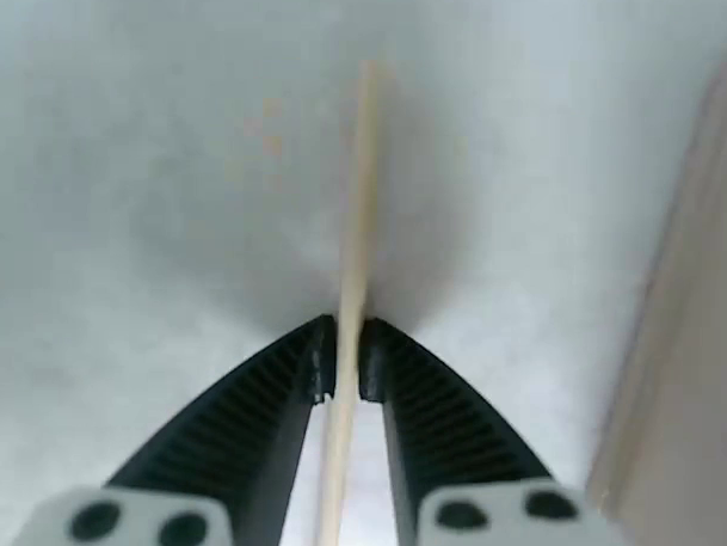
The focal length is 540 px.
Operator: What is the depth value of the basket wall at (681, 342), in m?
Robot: ~0.146 metres
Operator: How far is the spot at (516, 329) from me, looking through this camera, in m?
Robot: ~0.147 metres
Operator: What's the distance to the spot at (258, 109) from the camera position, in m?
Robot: ~0.122 metres
